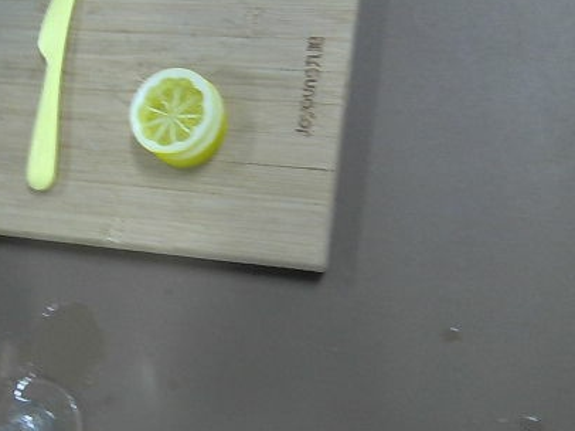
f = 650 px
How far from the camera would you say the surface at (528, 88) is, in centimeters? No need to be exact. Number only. 43
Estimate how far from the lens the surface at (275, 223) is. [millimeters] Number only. 422
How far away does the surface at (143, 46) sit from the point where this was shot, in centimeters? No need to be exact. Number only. 47
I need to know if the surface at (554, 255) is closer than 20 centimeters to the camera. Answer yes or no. no
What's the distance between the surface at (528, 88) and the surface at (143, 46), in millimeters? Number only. 261
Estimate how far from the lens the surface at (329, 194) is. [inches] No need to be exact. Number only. 17
